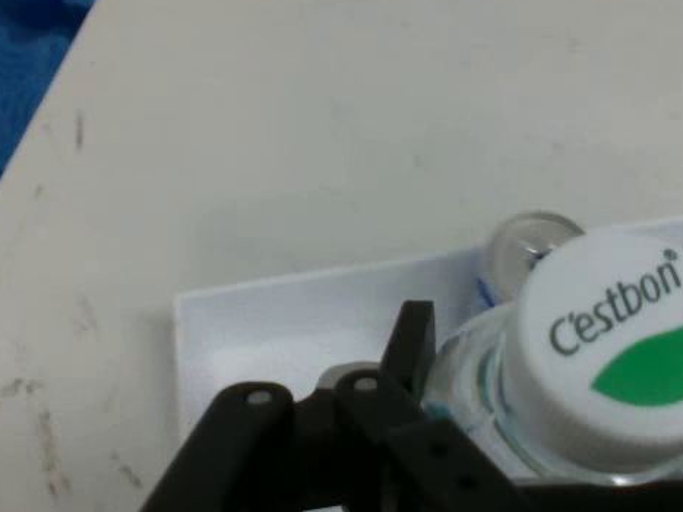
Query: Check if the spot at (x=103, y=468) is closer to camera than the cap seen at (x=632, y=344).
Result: No.
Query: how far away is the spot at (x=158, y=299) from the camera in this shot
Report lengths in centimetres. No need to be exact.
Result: 52 centimetres.
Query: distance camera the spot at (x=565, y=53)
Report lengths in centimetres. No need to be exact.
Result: 58 centimetres.
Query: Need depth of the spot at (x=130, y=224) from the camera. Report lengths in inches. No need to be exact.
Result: 21 inches.
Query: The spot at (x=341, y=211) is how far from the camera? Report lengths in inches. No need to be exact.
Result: 21 inches.
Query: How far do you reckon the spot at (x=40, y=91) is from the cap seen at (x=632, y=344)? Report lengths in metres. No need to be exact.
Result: 0.58 metres.
